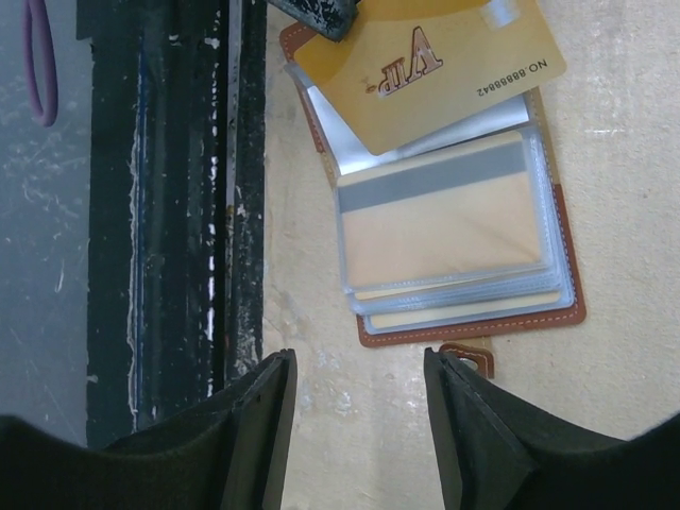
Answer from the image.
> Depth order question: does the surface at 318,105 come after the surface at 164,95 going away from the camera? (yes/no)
No.
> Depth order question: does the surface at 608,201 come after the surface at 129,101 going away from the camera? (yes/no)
No.
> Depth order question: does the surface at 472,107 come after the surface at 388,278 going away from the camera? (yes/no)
No.
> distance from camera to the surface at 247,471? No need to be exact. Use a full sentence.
The z-distance from the camera to the surface at 247,471 is 9 cm.
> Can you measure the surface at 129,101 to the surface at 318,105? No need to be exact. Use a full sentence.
The actual distance between the surface at 129,101 and the surface at 318,105 is close to 16 cm.
